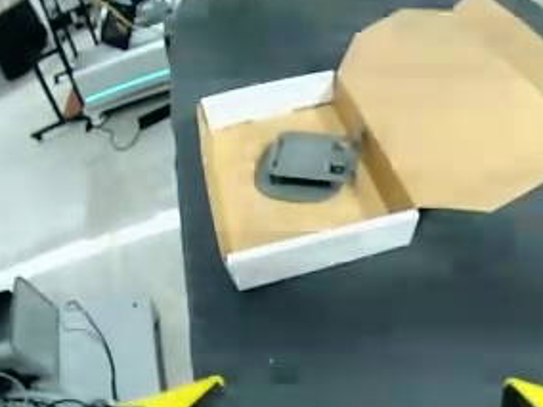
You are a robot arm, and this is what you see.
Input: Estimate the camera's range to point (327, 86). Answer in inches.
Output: 16.4 in
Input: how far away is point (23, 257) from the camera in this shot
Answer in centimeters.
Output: 137.1 cm
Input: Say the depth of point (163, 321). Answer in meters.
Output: 1.119 m
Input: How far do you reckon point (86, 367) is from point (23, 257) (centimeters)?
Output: 67.9 cm
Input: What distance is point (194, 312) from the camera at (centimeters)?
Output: 29.9 cm
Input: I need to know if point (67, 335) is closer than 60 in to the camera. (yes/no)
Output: Yes
